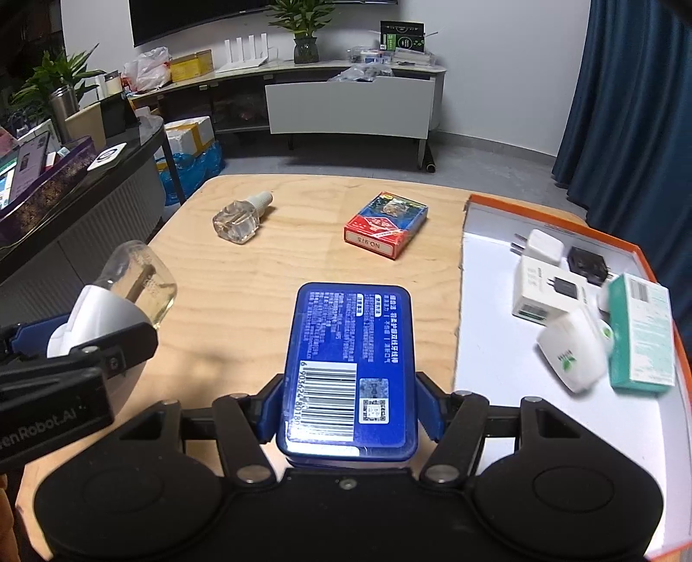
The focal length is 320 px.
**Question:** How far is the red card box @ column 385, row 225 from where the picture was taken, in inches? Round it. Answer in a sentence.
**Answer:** The camera sees the red card box @ column 385, row 225 at a depth of 12 in.

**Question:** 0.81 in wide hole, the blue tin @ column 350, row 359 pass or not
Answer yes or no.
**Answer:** no

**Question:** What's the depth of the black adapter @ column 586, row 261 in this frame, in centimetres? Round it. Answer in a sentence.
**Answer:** In camera coordinates, the black adapter @ column 586, row 261 has a depth of 27 cm.

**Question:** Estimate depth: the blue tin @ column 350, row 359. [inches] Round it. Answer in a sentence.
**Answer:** From the lens, the blue tin @ column 350, row 359 is about 5 in away.

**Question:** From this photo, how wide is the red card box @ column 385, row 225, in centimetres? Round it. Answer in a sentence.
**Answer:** A grasp on the red card box @ column 385, row 225 requires a jaw opening of about 6 cm.

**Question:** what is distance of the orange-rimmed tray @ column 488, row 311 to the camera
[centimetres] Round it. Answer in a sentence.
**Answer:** From the viewpoint of this photo, the orange-rimmed tray @ column 488, row 311 is 26 cm away.

